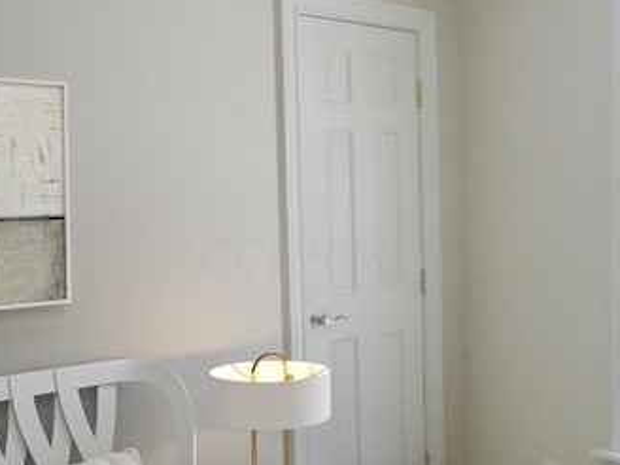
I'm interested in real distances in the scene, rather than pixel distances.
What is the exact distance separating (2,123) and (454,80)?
2098 millimetres

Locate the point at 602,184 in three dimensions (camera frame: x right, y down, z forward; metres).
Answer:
(1.15, -0.19, 3.40)

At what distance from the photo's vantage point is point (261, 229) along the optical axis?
3303mm

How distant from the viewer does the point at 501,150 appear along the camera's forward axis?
12.5 feet

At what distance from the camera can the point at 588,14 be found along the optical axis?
3.45m

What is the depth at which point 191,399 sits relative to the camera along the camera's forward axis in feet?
10.2

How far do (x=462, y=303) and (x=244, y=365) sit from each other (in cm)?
131

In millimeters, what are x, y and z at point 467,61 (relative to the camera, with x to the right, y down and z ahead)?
(720, -778, 3948)

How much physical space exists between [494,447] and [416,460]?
367 mm

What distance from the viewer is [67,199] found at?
2754 millimetres

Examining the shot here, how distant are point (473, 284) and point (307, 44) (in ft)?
4.41

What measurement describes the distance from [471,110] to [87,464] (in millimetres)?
2339

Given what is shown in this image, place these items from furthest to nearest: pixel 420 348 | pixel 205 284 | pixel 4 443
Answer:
pixel 420 348, pixel 205 284, pixel 4 443

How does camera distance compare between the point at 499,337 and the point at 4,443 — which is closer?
the point at 4,443

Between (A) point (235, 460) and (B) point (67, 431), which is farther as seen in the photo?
(A) point (235, 460)

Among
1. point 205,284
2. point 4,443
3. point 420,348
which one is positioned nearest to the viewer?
point 4,443

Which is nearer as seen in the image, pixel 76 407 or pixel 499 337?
pixel 76 407

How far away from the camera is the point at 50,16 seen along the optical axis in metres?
2.78

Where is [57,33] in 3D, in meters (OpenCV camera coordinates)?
(-0.81, -0.64, 2.79)

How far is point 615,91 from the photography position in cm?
334

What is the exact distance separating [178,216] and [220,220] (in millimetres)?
176

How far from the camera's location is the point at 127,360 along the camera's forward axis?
287 centimetres

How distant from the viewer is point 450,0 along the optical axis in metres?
3.95
